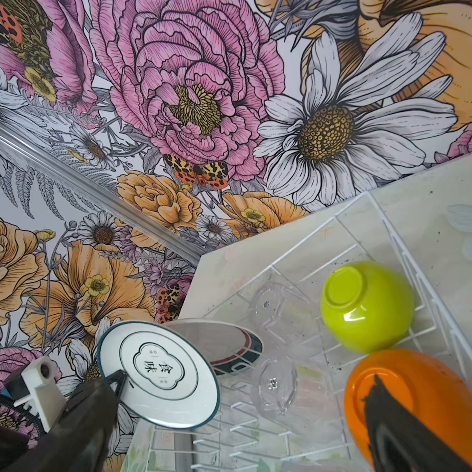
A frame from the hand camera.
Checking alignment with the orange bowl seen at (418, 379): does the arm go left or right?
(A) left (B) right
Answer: B
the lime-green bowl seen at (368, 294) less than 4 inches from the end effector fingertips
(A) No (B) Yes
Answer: A
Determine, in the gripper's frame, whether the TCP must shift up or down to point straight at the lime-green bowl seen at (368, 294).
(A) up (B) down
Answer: B
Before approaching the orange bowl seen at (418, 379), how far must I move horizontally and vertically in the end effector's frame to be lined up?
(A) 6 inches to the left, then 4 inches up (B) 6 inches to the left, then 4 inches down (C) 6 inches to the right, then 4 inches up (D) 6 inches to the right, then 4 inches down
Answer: D
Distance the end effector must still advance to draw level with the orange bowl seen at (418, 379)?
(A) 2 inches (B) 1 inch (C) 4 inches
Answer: C
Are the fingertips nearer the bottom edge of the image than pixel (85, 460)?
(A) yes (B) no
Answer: B
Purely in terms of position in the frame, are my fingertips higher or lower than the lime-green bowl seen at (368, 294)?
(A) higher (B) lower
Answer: B
